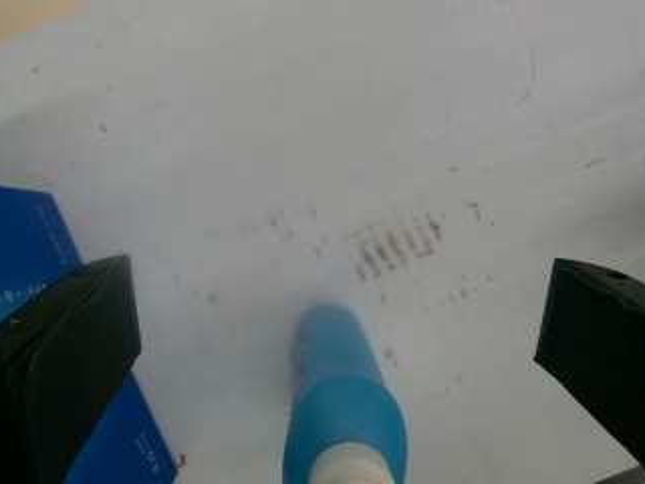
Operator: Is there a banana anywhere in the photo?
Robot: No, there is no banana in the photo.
Operator: Does the camera see the bottle at x=343, y=404 from a shorter distance than the surface at x=416, y=323? Return a boolean.
Robot: true
Operator: What depth would a depth sensor at the camera report for the surface at x=418, y=313? A rough figure will do. Reply in plain English.
Robot: The distance between the lens and the surface at x=418, y=313 is 0.35 meters.
Operator: The surface at x=547, y=410 or the surface at x=3, y=384, farther from camera? Reply in plain English.
Robot: Of the surface at x=547, y=410 and the surface at x=3, y=384, the one with the larger depth is the surface at x=547, y=410.
Operator: Depth estimate for the surface at x=39, y=140, please. A rough figure will do. Reply in plain English.
Robot: The photo places the surface at x=39, y=140 at a depth of 0.32 meters.
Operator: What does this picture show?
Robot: Between two dark gripper fingers, a blue bottle-like object with a whitish end sits on a pale, scuffed surface, with a flat blue item at the left edge.
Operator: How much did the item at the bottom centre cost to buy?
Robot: The photo can't tell us what it cost.
